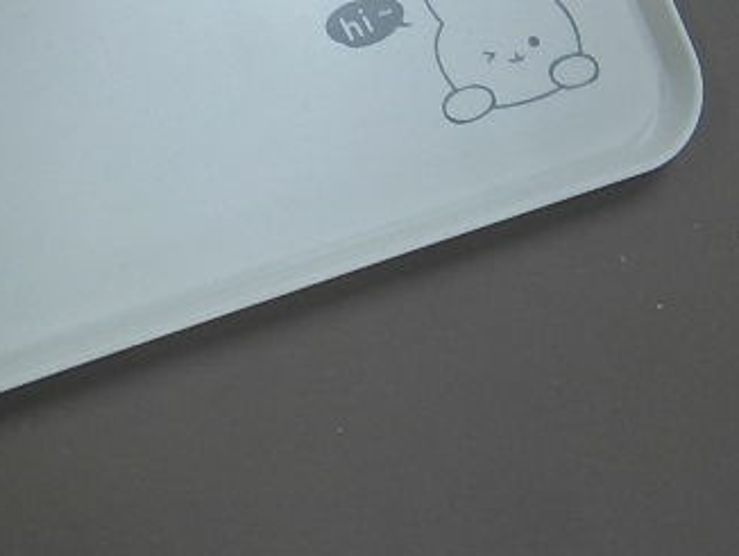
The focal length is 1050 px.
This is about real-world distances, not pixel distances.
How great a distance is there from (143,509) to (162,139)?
114 mm

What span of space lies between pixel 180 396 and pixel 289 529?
5.2 centimetres

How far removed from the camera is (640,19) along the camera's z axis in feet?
1.253

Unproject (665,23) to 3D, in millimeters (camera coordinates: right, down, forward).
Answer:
(103, -89, 381)

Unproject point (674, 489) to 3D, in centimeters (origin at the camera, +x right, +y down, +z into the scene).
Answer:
(9.7, 6.8, 35.8)

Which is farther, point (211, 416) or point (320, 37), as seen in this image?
point (320, 37)

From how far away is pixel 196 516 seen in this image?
0.314 m

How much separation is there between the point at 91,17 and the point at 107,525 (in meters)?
0.159

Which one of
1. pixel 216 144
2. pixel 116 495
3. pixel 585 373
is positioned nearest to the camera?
pixel 116 495

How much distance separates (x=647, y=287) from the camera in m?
0.368

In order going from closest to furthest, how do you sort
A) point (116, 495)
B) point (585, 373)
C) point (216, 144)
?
point (116, 495) → point (216, 144) → point (585, 373)

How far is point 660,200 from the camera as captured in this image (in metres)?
0.375

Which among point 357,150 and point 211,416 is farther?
point 357,150

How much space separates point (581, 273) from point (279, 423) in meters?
0.114

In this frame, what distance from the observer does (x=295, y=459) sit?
32.5cm

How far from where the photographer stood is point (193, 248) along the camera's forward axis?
1.067 feet

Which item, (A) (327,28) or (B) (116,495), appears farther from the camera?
(A) (327,28)

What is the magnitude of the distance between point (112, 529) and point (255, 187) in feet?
0.371

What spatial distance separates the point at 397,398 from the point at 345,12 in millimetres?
129

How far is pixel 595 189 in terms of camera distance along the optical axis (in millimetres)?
357

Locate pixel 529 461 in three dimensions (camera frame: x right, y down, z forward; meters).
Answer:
(0.050, 0.058, 0.346)

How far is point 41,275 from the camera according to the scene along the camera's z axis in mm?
311

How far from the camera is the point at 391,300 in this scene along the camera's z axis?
34.2 cm
